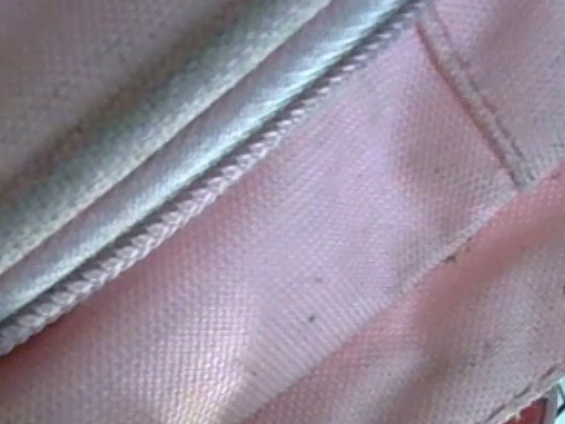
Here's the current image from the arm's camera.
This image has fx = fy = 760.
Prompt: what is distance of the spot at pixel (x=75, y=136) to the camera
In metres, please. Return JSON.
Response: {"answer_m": 0.07}

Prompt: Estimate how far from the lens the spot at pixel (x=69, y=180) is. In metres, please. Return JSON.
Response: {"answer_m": 0.07}

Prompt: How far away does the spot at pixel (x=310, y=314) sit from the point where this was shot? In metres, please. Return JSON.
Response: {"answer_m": 0.09}

